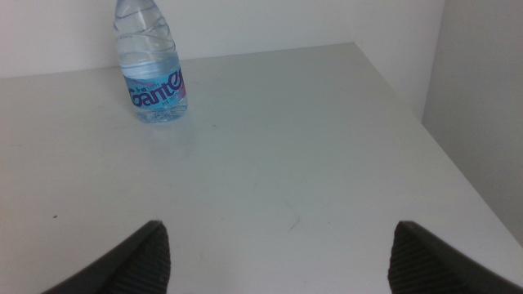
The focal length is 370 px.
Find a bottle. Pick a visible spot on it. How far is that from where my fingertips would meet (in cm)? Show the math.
Where the fingertips would meet: pixel (278, 248), depth: about 11.9 cm
Bottle: pixel (145, 48), depth: about 40.9 cm
Forward = object depth - fingertip depth = 40.9 - 11.9 = 29.0 cm
Right of the fingertips: about -12.9 cm
Down from the fingertips: about -14.3 cm
Total distance = sqrt(forward^2 + right^2 + down^2) = sqrt(29.0^2 + (-12.9)^2 + (-14.3)^2) = 34.8 cm
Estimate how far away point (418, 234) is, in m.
0.102
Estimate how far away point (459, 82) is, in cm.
63.1
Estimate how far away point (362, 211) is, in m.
0.315
